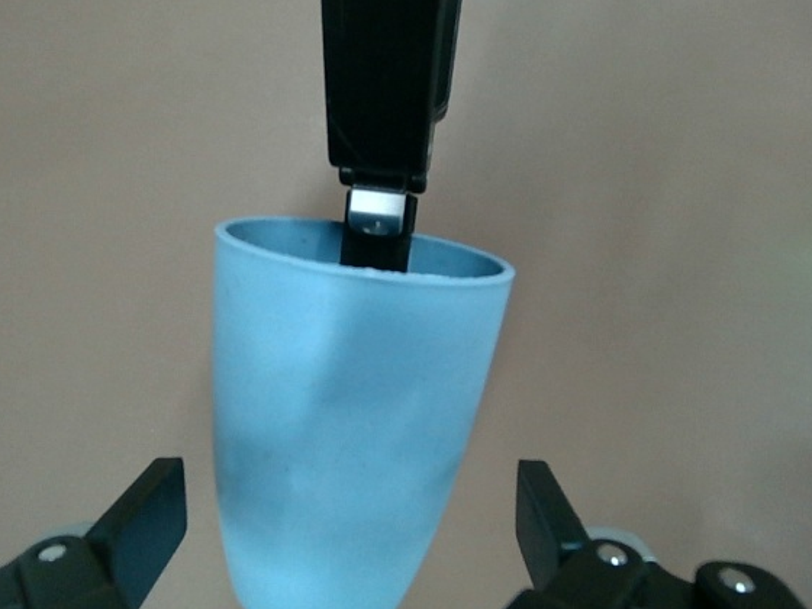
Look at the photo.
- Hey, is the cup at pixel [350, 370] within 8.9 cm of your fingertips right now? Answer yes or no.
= yes
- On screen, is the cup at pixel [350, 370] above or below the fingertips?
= above
